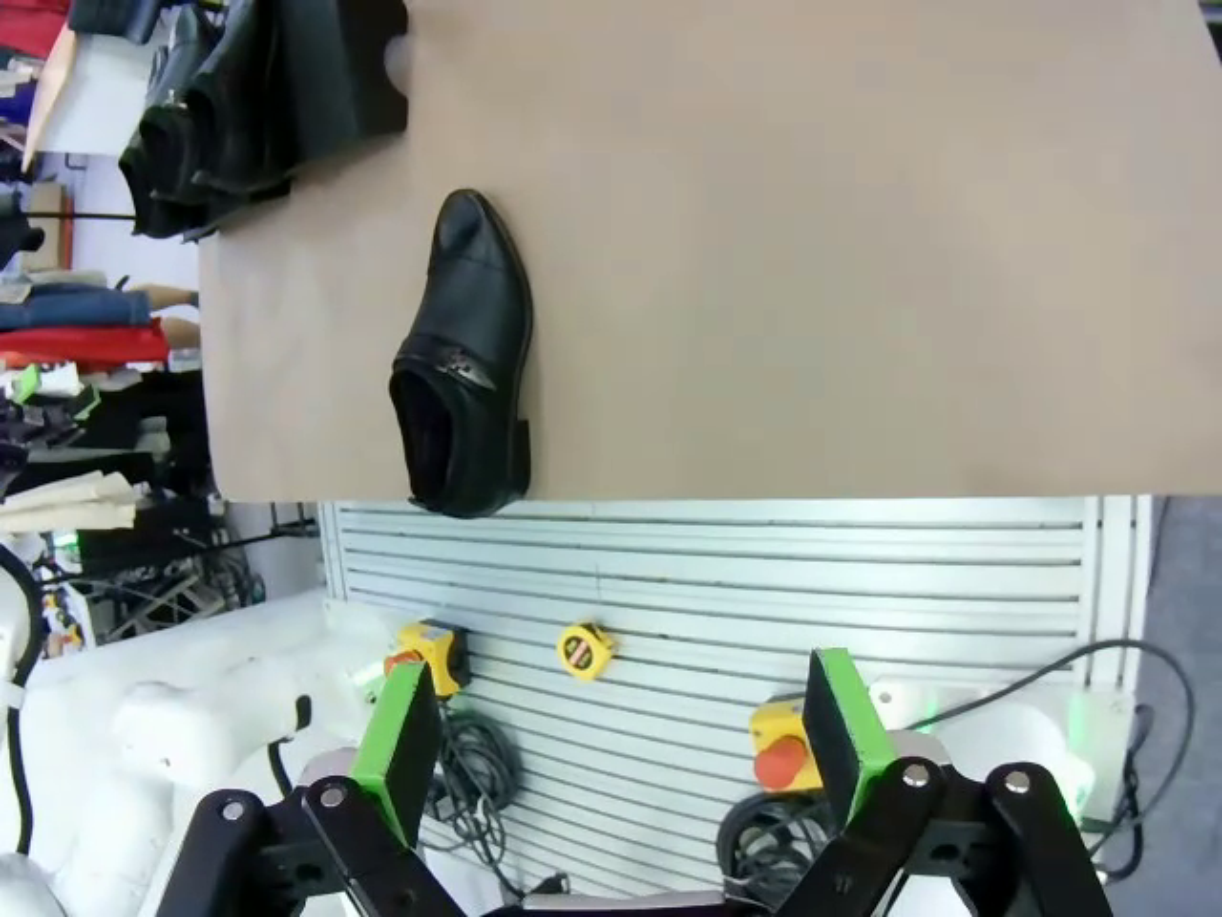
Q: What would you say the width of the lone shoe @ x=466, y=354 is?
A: Best guess: 10.4 cm.
